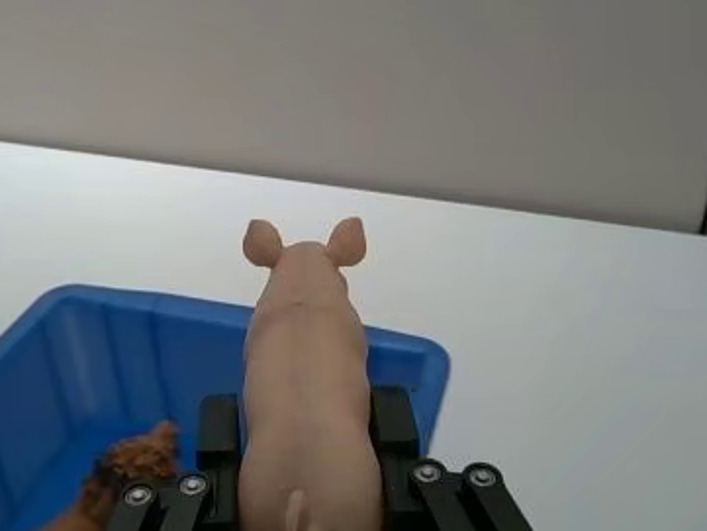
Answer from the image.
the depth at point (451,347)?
413 millimeters
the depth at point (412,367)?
300 millimeters
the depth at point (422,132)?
532 millimeters
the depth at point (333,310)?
168 millimeters
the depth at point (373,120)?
538 millimeters
